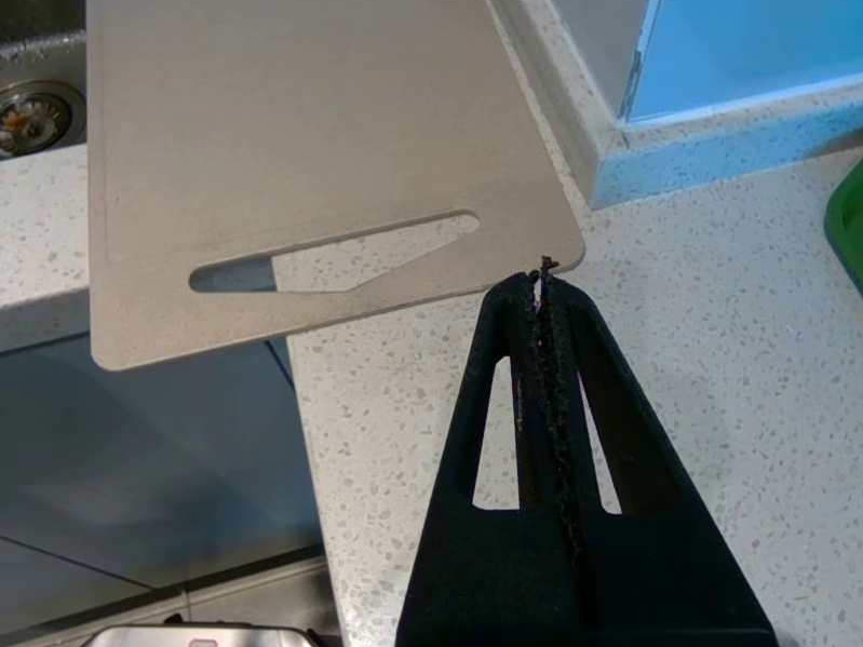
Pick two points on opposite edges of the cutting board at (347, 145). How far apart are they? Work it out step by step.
Real size ≈ 27.5 cm
Edges: (88, 150), (541, 142)
Size in pixels = sqrt((541 - 88)^2 + (150 - 142)^2) = 453 px
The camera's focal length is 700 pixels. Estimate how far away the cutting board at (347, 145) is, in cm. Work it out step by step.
Depth = focal length * real size / size in pixels = 700 * 27.5 / 453 = 42.5 cm
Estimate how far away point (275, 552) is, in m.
1.090
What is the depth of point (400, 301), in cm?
37.2
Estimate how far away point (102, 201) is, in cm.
40.5
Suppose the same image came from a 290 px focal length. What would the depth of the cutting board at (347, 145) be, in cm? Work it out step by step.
Depth = focal length * real size / size in pixels = 290 * 27.5 / 453 = 17.6 cm
